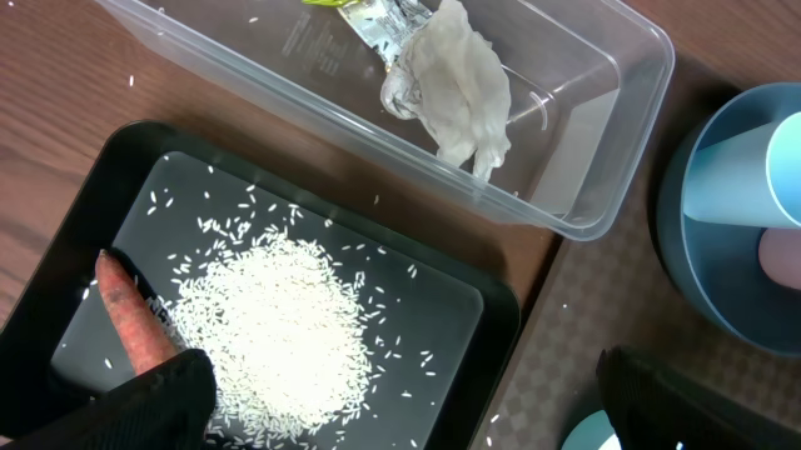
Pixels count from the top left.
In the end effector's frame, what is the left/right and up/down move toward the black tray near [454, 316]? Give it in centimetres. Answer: Right: 3.8 centimetres / down: 11.9 centimetres
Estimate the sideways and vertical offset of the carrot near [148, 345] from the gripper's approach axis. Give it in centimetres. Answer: Left: 15.3 centimetres / down: 9.9 centimetres
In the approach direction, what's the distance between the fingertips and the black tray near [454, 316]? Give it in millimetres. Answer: 167 millimetres
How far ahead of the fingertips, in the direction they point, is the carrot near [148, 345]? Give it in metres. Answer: 0.114 metres
